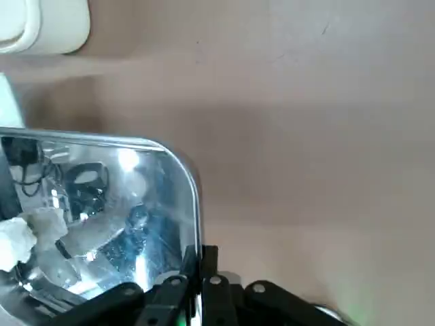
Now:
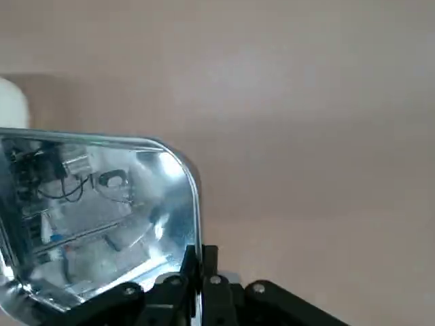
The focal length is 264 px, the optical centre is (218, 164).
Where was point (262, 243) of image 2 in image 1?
[368, 204]
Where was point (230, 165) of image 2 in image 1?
[344, 97]
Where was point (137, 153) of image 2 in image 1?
moved
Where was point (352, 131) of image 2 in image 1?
out of view
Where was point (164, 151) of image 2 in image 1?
moved
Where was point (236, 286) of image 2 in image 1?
on the gripper
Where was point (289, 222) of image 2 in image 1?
[411, 180]
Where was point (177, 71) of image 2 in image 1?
out of view
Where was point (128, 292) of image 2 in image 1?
on the gripper
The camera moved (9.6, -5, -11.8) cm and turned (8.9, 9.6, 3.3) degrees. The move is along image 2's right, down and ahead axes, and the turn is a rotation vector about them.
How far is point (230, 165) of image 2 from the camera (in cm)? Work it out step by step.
Match in image 1: (344, 97)
Lens distortion: small
Without the rotation = (344, 97) rotated by (-8.9, -9.6, -3.3) degrees = (288, 137)
Shift in x = 288 − 230 = 58 px
Pixels from centre = 288 − 218 = 70 px
Depth = (focal length × move right − pixels from centre × move ahead) / shift = (264 × 9.6 − 70 × (-11.8)) / 58 = (2534.4 − (-826)) / 58 = 3360.4 / 58 = 57.9 cm
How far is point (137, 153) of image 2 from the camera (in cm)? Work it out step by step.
Match in image 1: it moved, so can't triangulate
Estimated depth ≈ 18.3 cm
